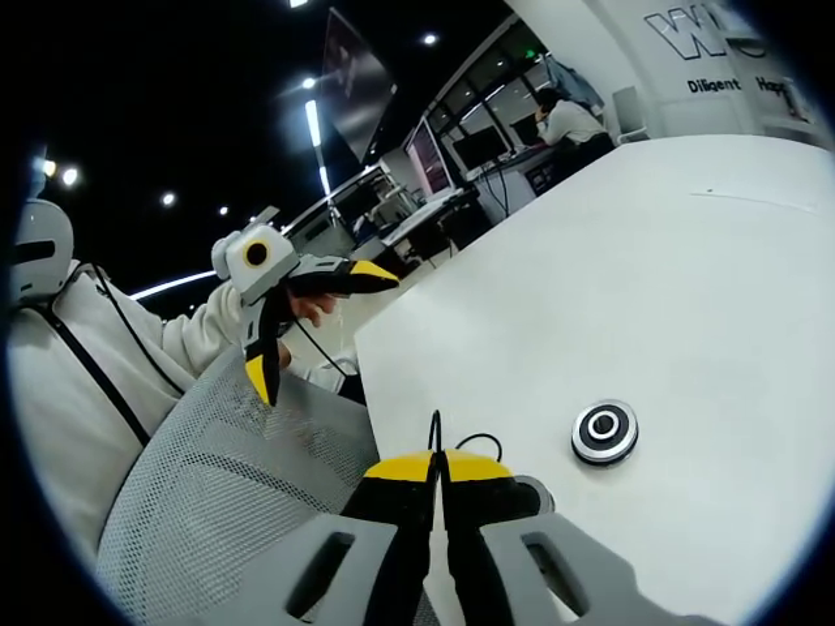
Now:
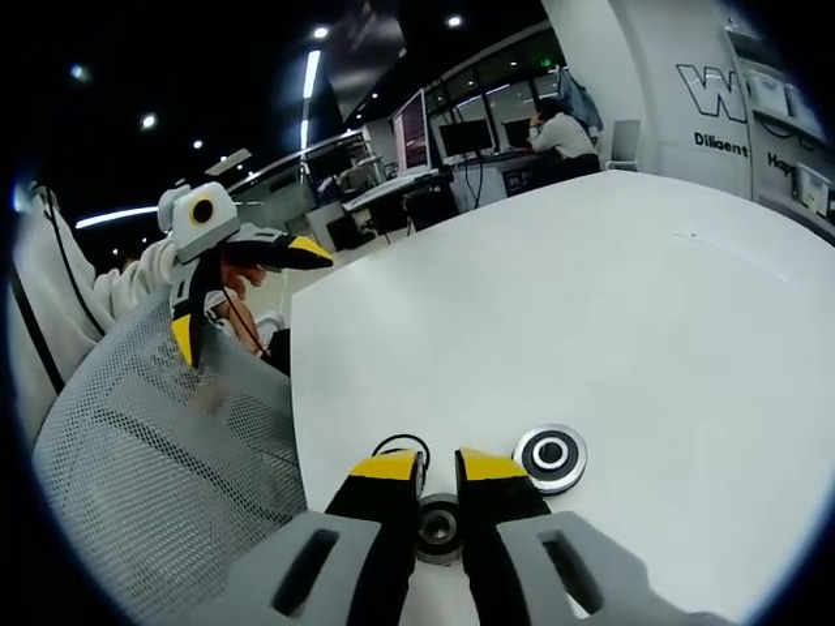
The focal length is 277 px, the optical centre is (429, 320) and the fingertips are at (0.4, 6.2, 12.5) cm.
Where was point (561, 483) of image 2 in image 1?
[615, 450]
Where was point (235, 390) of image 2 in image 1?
[320, 425]
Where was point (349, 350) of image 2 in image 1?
[417, 371]
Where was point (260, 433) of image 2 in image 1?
[348, 459]
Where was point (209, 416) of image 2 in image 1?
[301, 450]
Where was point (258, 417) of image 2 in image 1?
[346, 446]
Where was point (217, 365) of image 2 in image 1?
[297, 404]
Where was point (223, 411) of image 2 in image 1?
[313, 444]
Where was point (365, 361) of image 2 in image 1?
[435, 378]
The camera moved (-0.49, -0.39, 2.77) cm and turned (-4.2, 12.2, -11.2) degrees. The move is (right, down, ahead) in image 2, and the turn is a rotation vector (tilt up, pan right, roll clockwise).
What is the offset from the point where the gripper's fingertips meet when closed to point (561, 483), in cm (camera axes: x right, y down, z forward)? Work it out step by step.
Same point in image 1: (615, 450)
Lens distortion: too large to triangulate
Depth ≈ 11.0 cm
Right of the camera ≈ 6.7 cm
Down from the camera ≈ 8.2 cm
Offset = (right, down, depth) - fingertips = (6.7, 8.2, 11.0) - (0.4, 6.2, 12.5) = (6.3, 2.0, -1.5) cm
Between the fingers? no
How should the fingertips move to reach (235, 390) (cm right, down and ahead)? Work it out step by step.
Same point in image 1: (320, 425)
Lens distortion: too large to triangulate
Depth ≈ 21.3 cm
Right of the camera ≈ -18.6 cm
Down from the camera ≈ 6.7 cm
Offset = (right, down, depth) - fingertips = (-18.6, 6.7, 21.3) - (0.4, 6.2, 12.5) = (-19.0, 0.5, 8.8) cm
Between the fingers? no
